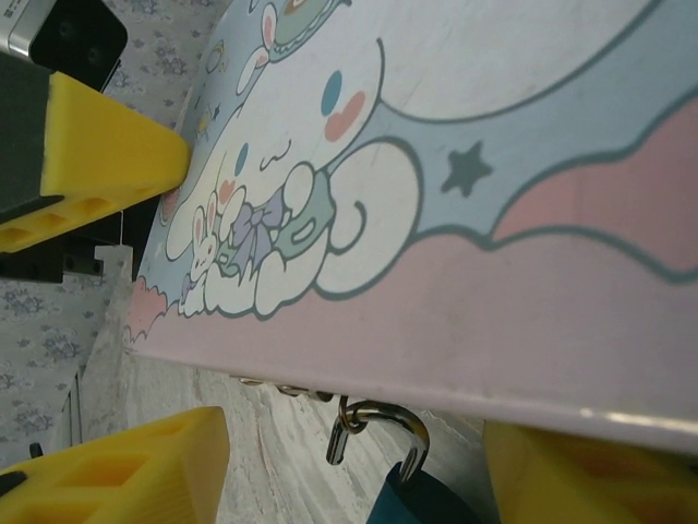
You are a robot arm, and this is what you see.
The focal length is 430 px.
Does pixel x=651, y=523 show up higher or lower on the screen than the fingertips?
lower
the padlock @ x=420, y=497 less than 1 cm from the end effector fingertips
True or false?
false
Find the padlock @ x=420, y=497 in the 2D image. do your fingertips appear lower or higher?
higher
